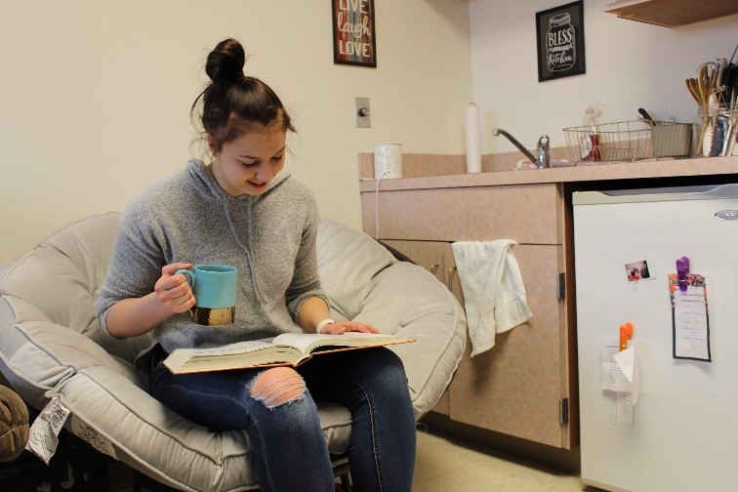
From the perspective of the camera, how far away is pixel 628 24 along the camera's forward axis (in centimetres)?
246

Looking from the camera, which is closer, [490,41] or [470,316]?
[470,316]

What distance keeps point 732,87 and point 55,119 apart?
5.96ft

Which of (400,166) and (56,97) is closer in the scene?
(56,97)

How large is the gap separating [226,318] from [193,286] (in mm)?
84

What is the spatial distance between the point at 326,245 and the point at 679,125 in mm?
1078

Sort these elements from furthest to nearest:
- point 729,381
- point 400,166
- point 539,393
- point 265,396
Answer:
point 400,166 → point 539,393 → point 729,381 → point 265,396

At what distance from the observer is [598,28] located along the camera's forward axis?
2537 mm

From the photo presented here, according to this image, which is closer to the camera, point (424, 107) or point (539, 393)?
point (539, 393)

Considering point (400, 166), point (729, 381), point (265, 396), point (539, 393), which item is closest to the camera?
point (265, 396)

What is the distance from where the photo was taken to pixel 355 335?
140 centimetres

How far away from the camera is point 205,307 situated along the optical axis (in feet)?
4.35

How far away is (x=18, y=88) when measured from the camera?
1883 mm

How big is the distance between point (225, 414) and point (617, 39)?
189 cm

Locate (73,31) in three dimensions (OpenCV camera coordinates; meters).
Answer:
(-0.79, -0.57, 1.97)

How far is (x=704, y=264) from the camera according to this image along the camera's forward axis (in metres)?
1.70

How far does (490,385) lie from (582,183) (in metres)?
0.66

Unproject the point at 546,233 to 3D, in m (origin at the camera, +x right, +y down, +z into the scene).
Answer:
(0.49, -0.03, 2.03)

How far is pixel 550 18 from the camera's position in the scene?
267 cm

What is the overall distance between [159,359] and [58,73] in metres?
0.90

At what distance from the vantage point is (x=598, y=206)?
74.6 inches

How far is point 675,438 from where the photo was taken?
177 centimetres

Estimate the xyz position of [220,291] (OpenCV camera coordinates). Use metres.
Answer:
(-0.27, 0.08, 1.32)
